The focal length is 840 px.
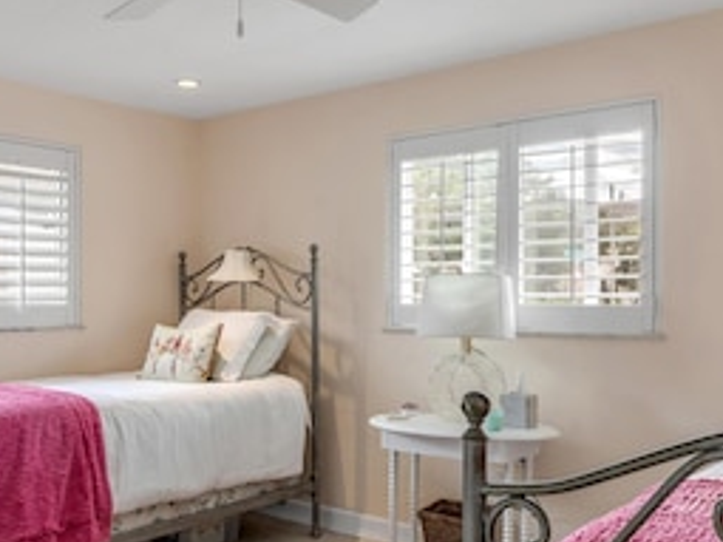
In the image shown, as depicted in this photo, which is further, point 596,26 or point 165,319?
point 165,319

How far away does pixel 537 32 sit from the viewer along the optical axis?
3.69 metres

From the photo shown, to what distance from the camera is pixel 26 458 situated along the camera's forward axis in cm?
305

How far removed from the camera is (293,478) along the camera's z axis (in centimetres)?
429

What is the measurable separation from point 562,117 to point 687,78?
549 millimetres

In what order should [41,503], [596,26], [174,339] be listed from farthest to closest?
[174,339] → [596,26] → [41,503]

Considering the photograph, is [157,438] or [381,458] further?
[381,458]

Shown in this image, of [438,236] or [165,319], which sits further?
[165,319]

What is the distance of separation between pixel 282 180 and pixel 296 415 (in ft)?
4.60

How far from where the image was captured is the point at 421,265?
429 cm

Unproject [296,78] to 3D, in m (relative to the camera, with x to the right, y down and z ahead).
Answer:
(-0.34, -0.99, 4.36)

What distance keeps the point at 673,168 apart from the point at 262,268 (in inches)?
93.2

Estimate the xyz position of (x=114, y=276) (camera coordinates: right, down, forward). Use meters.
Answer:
(-1.42, 0.04, 4.81)

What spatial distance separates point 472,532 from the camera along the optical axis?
4.98 feet

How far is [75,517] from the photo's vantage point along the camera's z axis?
3192 millimetres

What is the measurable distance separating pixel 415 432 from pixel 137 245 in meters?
2.27

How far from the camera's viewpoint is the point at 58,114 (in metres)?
4.54

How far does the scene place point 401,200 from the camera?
14.4ft

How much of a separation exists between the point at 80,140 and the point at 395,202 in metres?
1.79

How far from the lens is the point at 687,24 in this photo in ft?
11.5

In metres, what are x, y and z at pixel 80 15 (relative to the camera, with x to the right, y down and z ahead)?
(-1.12, -1.01, 3.36)

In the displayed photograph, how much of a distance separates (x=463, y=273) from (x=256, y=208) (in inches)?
60.8

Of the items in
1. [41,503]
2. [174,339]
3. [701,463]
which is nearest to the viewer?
[701,463]
